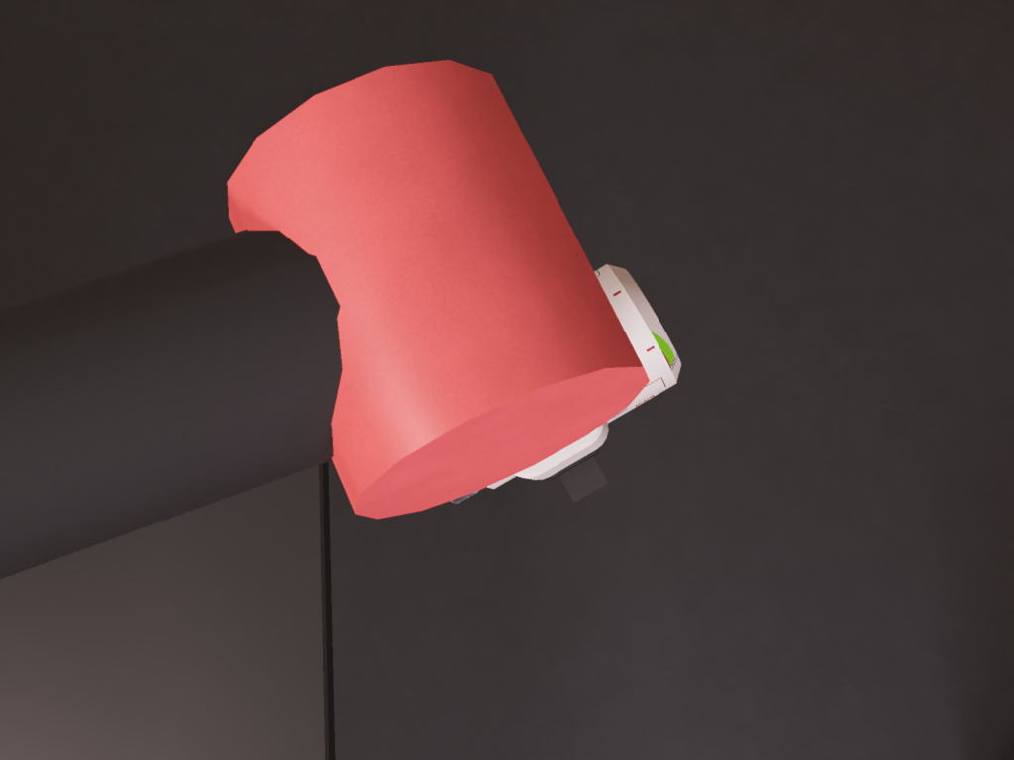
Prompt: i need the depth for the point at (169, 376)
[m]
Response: 0.260

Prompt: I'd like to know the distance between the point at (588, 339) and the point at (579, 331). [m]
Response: 0.003

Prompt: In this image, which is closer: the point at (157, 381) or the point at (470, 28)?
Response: point at (157, 381)

